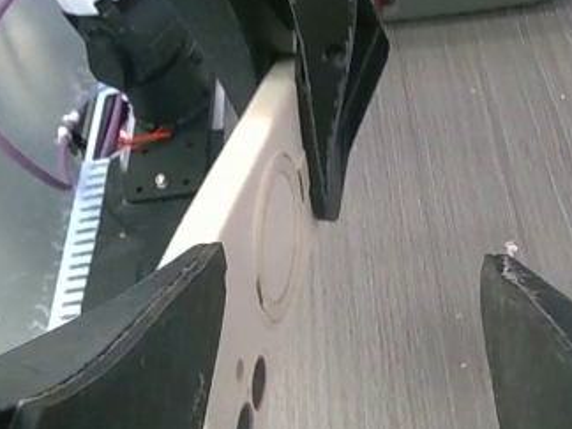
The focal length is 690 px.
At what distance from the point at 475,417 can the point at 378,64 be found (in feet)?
0.81

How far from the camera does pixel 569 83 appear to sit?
54.0 centimetres

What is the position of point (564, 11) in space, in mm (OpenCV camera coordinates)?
(247, -180, 584)

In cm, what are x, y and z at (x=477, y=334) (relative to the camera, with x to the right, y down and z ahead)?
(12.7, 7.9, 44.9)

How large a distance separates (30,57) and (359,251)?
43.1 cm

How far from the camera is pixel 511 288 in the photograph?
0.12 metres

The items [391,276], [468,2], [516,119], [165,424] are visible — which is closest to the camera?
[165,424]

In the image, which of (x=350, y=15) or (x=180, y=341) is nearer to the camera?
(x=180, y=341)

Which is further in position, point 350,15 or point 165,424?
point 350,15

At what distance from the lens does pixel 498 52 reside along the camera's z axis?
57.7cm

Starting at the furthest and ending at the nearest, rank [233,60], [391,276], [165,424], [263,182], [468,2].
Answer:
[468,2]
[391,276]
[233,60]
[263,182]
[165,424]

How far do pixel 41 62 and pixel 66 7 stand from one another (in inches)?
9.00

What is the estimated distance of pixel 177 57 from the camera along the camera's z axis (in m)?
0.56

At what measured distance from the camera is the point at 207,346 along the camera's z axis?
0.14 metres

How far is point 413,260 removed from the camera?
0.49 meters

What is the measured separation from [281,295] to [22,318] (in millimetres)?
379

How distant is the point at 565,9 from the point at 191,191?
1.190 ft

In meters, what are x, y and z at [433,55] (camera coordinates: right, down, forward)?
(0.130, -0.140, 0.594)

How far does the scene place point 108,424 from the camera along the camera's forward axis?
0.285 feet

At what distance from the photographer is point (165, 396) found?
0.11m

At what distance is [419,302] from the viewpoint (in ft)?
1.55

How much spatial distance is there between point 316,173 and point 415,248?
250 millimetres

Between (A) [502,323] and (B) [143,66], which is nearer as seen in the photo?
(A) [502,323]
